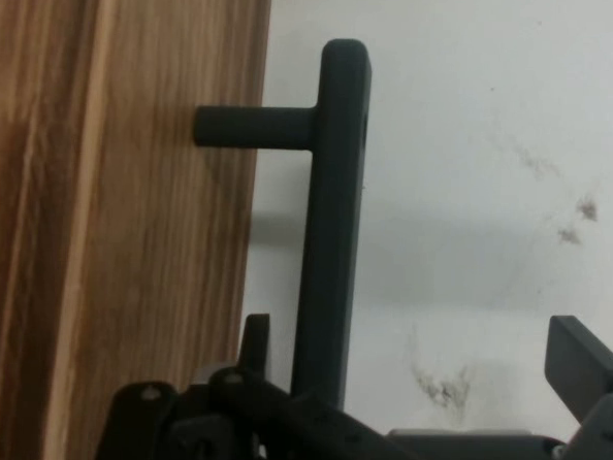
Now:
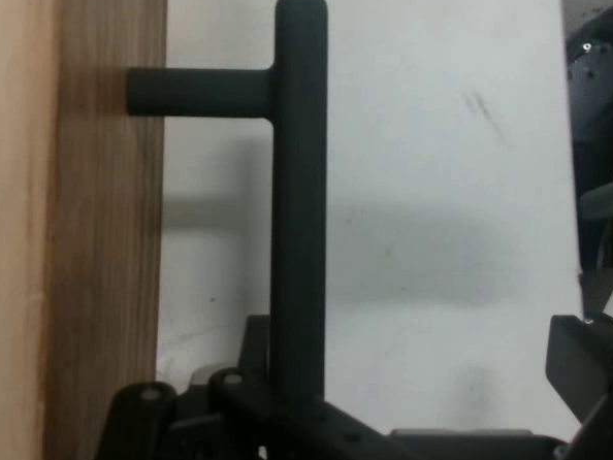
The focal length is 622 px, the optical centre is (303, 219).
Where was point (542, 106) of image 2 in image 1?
out of view
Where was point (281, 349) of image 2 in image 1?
moved
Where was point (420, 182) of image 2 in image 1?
out of view
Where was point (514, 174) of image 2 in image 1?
out of view
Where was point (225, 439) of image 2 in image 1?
moved
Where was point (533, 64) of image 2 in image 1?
out of view
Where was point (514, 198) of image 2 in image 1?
out of view
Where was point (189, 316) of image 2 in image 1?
out of view
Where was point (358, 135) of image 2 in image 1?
out of view
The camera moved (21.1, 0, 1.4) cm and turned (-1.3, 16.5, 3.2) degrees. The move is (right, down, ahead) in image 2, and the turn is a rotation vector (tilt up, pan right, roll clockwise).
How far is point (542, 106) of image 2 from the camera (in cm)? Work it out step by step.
Match in image 1: out of view, so can't triangulate
Estimated depth ~ 25.0 cm
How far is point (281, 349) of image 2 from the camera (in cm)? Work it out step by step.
Match in image 1: it moved, so can't triangulate
Estimated depth ~ 13.6 cm
